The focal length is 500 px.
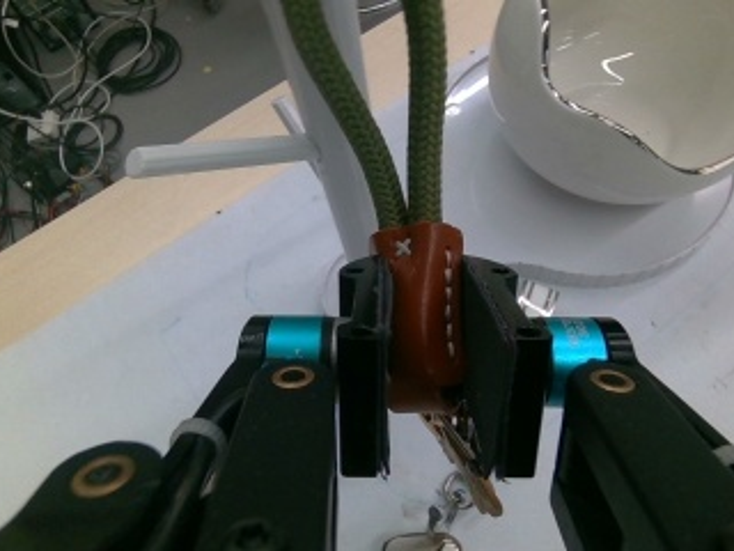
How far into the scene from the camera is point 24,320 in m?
0.311

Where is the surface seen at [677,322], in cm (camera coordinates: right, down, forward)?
(15.7, 2.4, 24.6)

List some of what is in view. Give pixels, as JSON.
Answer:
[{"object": "white peg stand", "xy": [333, 127]}]

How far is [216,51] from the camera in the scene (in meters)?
1.296

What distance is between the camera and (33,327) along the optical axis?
0.308 m

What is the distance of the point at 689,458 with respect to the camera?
0.187 ft

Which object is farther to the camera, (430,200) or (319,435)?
(430,200)

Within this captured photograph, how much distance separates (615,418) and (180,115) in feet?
4.331

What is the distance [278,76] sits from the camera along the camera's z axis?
1.239 meters

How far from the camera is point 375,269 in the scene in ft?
0.324

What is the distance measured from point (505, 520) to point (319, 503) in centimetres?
20.1

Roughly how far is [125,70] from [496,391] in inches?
58.42

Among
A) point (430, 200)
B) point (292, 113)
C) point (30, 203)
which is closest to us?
point (430, 200)

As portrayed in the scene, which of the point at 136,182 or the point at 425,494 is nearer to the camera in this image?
the point at 425,494

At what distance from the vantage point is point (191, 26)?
1.347 meters

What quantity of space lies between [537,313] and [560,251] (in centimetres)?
3.4

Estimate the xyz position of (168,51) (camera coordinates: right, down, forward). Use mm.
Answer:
(-520, -588, 1312)

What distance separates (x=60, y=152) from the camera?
1.179 meters
